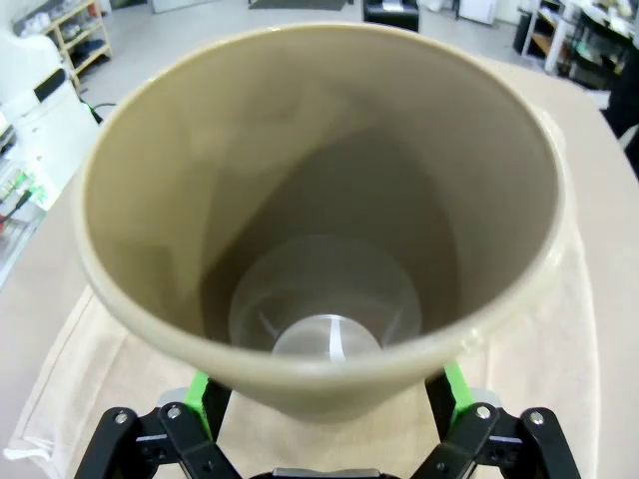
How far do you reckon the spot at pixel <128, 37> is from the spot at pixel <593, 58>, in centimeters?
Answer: The spot at pixel <128, 37> and the spot at pixel <593, 58> are 386.4 cm apart.
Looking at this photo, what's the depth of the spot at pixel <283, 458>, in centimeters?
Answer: From where the picture was taken, the spot at pixel <283, 458> is about 16.4 cm away.
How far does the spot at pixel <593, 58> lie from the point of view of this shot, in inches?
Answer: The depth of the spot at pixel <593, 58> is 62.7 in.
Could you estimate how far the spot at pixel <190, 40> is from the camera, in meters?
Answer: The distance from the camera to the spot at pixel <190, 40> is 2.483 m.
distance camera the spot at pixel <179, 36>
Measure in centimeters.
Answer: The distance from the camera to the spot at pixel <179, 36> is 255.4 cm.
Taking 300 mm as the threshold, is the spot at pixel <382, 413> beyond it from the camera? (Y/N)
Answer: N
